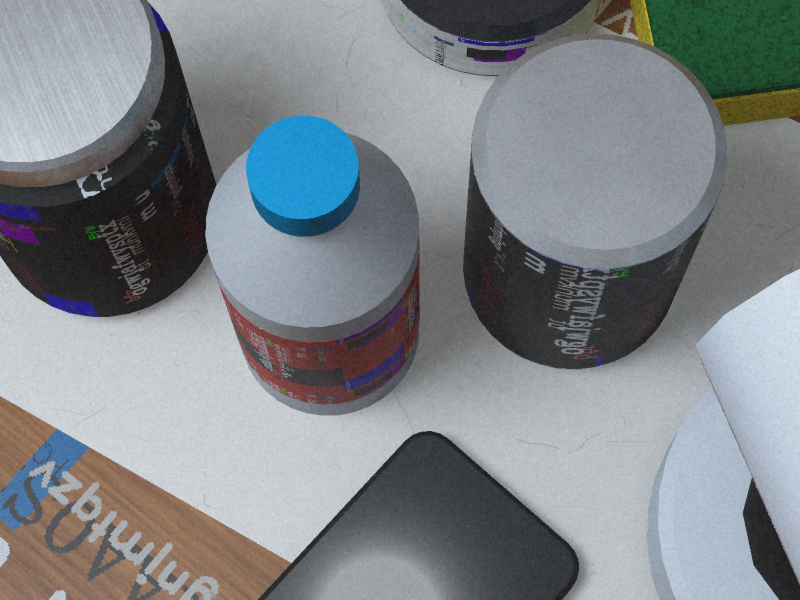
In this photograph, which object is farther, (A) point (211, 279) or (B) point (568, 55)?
(A) point (211, 279)

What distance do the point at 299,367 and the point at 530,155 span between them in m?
0.10

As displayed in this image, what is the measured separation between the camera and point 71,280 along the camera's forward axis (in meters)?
0.54

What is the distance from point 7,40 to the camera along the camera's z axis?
472 mm

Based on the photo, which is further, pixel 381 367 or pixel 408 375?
pixel 408 375

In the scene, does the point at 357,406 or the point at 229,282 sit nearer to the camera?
the point at 229,282

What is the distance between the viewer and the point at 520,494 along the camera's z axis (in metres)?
0.56

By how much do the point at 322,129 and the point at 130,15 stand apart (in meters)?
0.07

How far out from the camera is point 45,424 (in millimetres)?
567

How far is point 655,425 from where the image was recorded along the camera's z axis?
56.4 cm

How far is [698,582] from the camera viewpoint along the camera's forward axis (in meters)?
0.51

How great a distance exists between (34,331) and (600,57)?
22.2 cm

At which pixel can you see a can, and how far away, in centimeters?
(587, 197), 47.3 centimeters

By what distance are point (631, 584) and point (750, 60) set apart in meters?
0.18

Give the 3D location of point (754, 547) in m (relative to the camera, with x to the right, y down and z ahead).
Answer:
(0.108, 0.076, 0.509)

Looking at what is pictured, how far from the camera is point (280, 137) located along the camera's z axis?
1.462ft

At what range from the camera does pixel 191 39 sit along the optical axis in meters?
0.61

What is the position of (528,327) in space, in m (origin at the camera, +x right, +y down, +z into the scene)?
(0.041, 0.009, 0.536)
